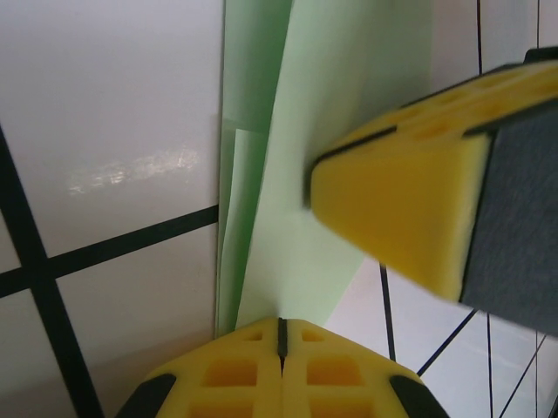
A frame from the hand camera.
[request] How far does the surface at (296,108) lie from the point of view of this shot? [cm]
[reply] The depth is 9.3cm.
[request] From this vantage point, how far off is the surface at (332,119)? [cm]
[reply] About 10.3cm from the camera.
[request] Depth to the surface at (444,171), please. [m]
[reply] The surface at (444,171) sits about 0.064m away.
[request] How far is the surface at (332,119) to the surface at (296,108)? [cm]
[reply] The distance is about 1.5cm.
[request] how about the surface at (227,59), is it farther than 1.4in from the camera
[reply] yes
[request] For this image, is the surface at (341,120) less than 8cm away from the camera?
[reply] no
